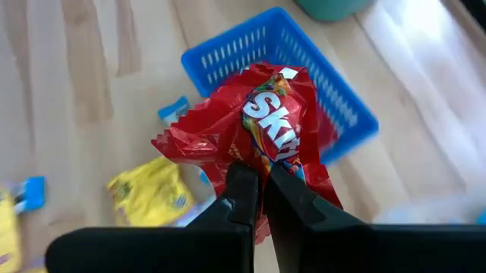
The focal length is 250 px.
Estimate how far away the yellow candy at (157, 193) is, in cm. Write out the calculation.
Physical size ≈ 6.4 cm
Edges: (116, 210), (183, 183)
Size in the image = sqrt((183 - 116)^2 + (210 - 183)^2) = 72 px
Distance = focal length * physical size / size in the image = 250 * 6.4 / 72 = 22.2 cm
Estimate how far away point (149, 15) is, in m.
0.313
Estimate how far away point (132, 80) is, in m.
0.284
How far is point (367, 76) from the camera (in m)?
0.282
